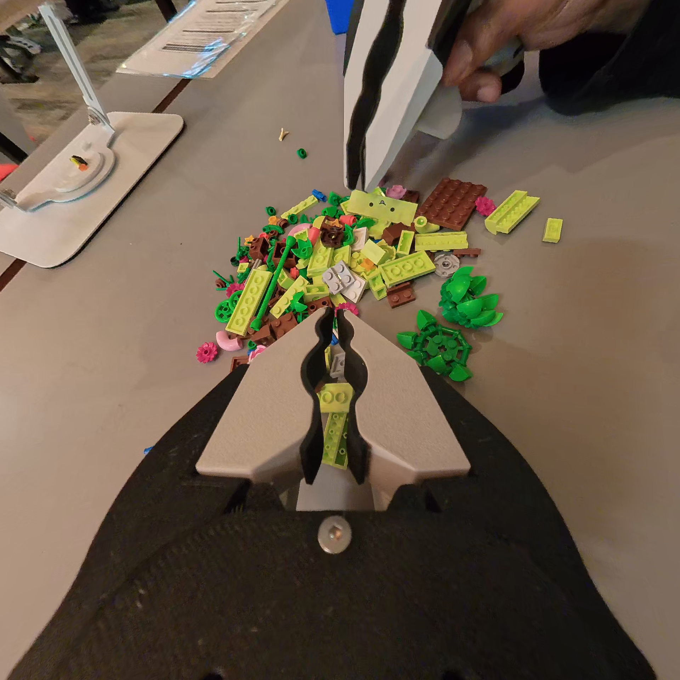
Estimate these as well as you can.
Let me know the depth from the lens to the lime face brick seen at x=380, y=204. approximately 20.0 cm
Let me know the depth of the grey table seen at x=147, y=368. approximately 20.3 cm
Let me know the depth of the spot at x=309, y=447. approximately 7.1 cm
